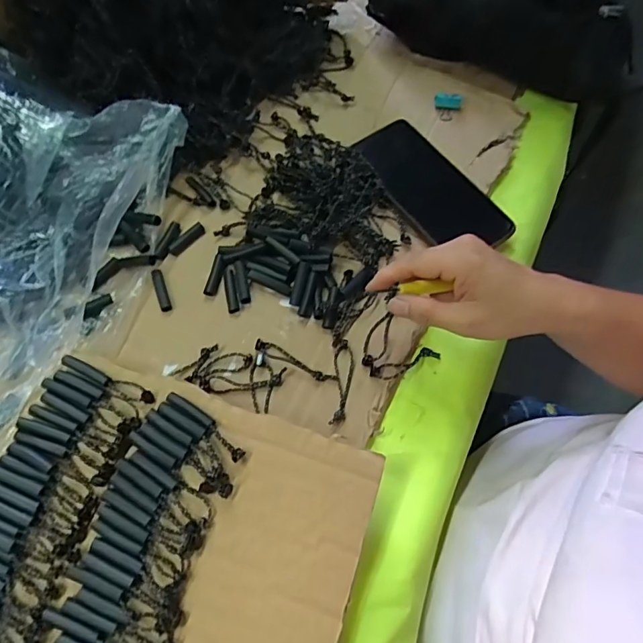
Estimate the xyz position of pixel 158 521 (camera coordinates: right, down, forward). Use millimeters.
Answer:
(-106, 130, 306)

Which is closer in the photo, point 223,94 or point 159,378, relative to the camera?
point 159,378

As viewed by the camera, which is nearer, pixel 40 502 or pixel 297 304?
pixel 40 502

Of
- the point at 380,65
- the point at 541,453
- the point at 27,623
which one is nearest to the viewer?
the point at 27,623

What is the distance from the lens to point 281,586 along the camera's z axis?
295 mm

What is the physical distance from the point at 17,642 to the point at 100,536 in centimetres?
7.0

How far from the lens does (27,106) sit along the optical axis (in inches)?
14.01

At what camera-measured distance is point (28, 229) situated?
37.6cm

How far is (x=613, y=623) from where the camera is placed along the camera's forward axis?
19.6 cm

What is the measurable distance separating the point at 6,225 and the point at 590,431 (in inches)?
19.17

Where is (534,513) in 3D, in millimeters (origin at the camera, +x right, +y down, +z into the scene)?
(137, 123, 302)

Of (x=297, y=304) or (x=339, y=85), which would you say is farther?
(x=339, y=85)

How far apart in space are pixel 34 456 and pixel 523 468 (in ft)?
1.15

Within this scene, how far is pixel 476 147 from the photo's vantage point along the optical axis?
46.9 centimetres

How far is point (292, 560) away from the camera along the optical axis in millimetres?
300

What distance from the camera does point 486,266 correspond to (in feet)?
0.99

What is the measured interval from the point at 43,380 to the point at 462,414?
1.030ft

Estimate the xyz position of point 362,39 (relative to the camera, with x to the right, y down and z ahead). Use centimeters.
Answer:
(4.6, -31.7, 52.9)

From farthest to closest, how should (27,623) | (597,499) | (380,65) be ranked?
(380,65)
(27,623)
(597,499)

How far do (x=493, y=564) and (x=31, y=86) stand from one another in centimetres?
50.6

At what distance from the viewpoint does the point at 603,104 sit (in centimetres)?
50.1

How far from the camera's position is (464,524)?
1.149ft

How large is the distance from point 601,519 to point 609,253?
1727 mm
